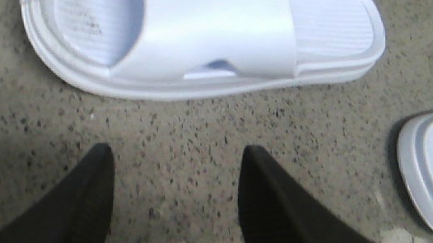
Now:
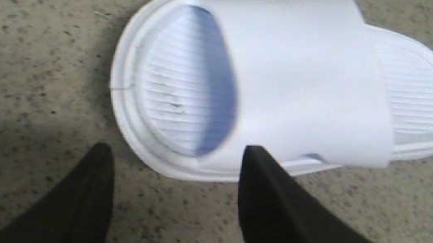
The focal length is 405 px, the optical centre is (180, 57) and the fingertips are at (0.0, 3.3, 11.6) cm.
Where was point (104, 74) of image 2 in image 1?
out of view
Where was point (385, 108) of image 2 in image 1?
[288, 17]
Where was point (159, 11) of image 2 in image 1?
out of view
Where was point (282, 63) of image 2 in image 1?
out of view
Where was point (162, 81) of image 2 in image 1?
[77, 1]
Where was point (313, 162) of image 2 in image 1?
[227, 74]
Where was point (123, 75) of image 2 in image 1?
out of view
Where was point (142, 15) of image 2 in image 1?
out of view
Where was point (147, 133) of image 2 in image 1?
[55, 42]
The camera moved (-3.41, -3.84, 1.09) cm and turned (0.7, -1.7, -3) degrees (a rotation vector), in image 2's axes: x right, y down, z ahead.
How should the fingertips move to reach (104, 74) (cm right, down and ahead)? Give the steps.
Same point in image 1: out of view, so can't triangulate
Depth by eye ~ 20.0 cm
Right of the camera = (x - centre x) * depth / focal length = (104 - 180) * 20.0 / 405 = -3.8 cm
Down from the camera = (y - centre y) * depth / focal length = (74 - 57) * 20.0 / 405 = 0.8 cm
Offset = (right, down, depth) - fingertips = (-3.8, 0.8, 20.0) - (0.0, 3.3, 11.6) = (-3.8, -2.5, 8.4) cm
Between the fingers? no
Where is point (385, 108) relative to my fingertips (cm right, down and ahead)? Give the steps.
Same point in image 1: (288, 17)
Lens distortion: small
Without the rotation = (288, 17) rotated by (-0.7, 1.7, 3) degrees = (303, 28)
Parallax in x = 303 - 385 = -82 px
Pixels from centre = 303 - 180 = 123 px
Depth = (focal length * move right - pixels from centre * move ahead) / parallax = (405 * (-3.41) - 123 * 1.09) / (-82) = (-1381.05 - 134.07) / (-82) = -1515.12 / (-82) = 18.5 cm
Right of the camera = (x - centre x) * depth / focal length = (385 - 180) * 18.5 / 405 = 9.4 cm
Down from the camera = (y - centre y) * depth / focal length = (108 - 57) * 18.5 / 405 = 2.3 cm
Offset = (right, down, depth) - fingertips = (9.4, 2.3, 18.5) - (0.0, 3.3, 11.6) = (9.4, -1.0, 6.9) cm
Between the fingers? no
